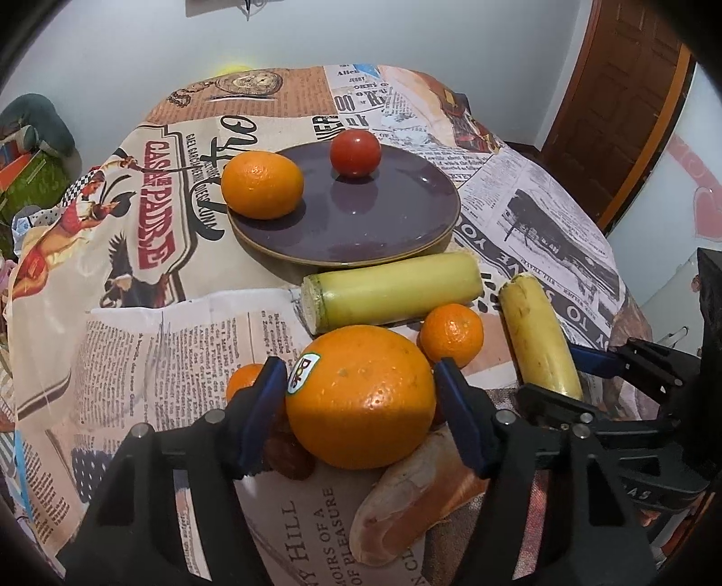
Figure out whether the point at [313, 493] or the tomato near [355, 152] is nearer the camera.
the point at [313, 493]

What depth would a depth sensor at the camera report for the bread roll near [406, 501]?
~3.5 in

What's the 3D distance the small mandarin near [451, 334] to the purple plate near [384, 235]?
~3.7 in

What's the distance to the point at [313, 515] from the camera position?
~3.8 in

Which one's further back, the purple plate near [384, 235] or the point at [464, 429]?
the purple plate near [384, 235]

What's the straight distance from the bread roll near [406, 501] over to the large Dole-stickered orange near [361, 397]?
~2.0 in

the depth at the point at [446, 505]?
~3.8 in

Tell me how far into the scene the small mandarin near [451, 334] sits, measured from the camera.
~5.6 in

